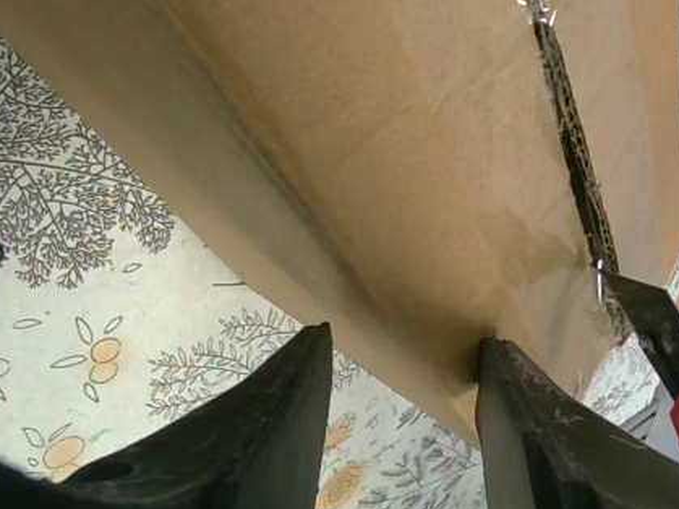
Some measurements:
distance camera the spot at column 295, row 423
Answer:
10.3cm.
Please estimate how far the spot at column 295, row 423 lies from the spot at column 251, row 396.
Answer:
Somewhere around 0.8cm.
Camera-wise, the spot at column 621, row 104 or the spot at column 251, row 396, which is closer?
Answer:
Looks like the spot at column 251, row 396.
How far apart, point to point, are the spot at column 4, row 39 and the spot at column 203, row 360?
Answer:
Around 12.6cm.
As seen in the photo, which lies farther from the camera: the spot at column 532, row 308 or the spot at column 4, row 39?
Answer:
The spot at column 4, row 39 is further.
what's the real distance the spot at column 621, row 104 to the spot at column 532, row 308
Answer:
Straight line: 4.6cm.
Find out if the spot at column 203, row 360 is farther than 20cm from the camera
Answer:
yep
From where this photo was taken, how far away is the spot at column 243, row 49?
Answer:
8.1cm or so.
